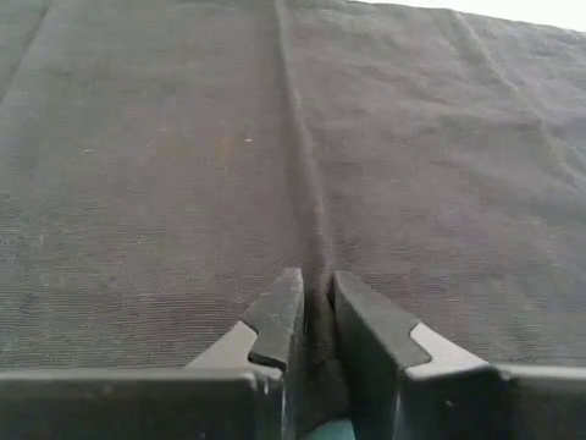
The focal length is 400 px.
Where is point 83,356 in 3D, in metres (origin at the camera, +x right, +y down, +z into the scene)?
(-0.056, 0.036, 0.102)

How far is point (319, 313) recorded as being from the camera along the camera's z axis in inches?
4.50

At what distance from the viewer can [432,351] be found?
63 mm

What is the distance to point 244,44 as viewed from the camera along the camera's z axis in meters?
0.203

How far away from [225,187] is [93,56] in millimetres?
95

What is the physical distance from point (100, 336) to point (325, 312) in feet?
0.207

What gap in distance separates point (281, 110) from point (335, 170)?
40 mm

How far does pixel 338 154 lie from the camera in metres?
0.165

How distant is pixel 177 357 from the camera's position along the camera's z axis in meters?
0.107

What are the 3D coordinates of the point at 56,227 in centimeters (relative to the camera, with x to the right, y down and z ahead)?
(-7.5, 0.3, 12.2)

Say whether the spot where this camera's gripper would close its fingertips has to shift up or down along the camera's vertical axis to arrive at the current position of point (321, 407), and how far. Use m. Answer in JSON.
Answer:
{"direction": "down", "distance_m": 0.027}

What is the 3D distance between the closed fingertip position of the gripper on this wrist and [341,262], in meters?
0.025

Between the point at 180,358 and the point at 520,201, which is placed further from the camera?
the point at 520,201

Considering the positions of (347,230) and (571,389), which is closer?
(571,389)

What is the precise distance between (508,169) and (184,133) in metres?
0.142

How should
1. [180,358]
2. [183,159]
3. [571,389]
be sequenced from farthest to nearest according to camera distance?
[183,159] > [180,358] > [571,389]

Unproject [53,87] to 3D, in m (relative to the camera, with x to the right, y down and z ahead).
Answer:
(-0.099, -0.055, 0.159)

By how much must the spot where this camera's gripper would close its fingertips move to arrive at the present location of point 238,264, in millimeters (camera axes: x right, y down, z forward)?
(-25, -4, 18)

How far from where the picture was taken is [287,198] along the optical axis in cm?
14.6

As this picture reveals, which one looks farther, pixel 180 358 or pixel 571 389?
pixel 180 358

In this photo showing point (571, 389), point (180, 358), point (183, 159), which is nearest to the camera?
point (571, 389)

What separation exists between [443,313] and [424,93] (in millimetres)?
124

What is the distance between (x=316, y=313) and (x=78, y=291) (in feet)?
0.228

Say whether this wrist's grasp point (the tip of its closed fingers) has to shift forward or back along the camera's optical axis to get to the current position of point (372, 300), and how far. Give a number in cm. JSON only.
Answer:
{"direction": "back", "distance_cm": 2.5}

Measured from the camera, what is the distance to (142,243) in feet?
0.411

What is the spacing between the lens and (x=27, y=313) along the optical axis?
10.6cm

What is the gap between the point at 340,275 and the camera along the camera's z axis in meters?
0.100
